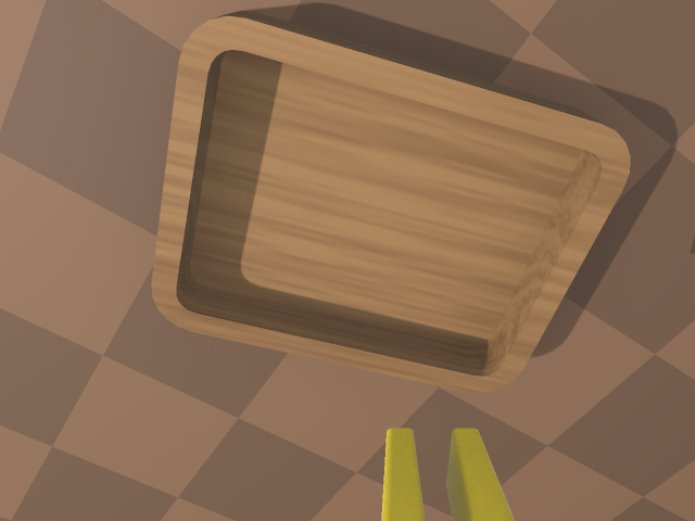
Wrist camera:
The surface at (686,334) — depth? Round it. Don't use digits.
Nineteen centimetres
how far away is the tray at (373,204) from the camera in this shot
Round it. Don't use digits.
Sixteen centimetres
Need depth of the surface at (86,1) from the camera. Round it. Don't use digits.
Fourteen centimetres
